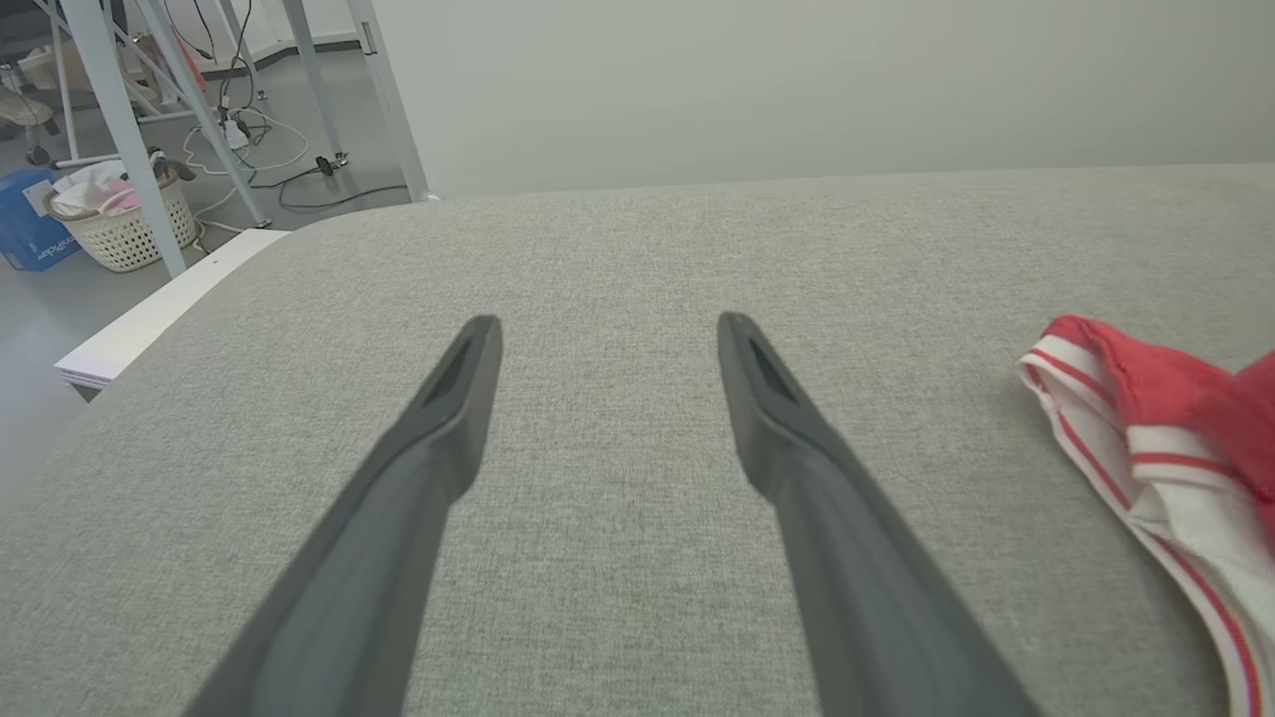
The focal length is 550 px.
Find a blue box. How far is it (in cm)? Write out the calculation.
Pixel: (27, 233)
Edge pixels: (4, 177), (42, 269)
Size in the image = √((42 − 4)² + (269 − 177)²) = 100 px
True size ≈ 22.5 cm
Distance = focal length × true size / size in the image = 550 × 22.5 / 100 = 123.8 cm
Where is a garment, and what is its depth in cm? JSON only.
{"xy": [1147, 407], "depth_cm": 16.3}
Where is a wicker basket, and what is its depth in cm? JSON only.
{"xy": [117, 239], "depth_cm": 114.7}
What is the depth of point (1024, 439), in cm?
19.6
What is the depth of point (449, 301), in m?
0.31
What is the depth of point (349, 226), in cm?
43.1
